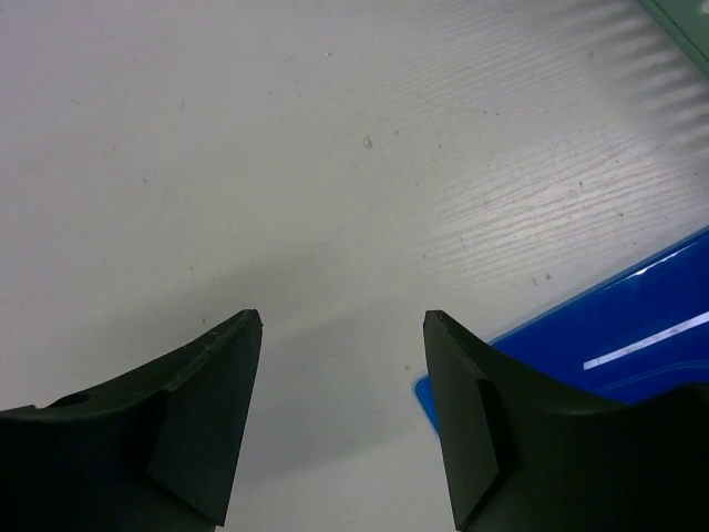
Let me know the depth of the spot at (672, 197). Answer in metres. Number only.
0.232
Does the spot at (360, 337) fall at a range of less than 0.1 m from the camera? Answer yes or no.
No
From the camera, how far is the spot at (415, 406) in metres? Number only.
0.247
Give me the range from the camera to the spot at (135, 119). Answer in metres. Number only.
0.255
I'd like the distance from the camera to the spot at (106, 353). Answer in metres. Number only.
0.260
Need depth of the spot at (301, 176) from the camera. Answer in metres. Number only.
0.248
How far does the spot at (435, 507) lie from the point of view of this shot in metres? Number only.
0.247
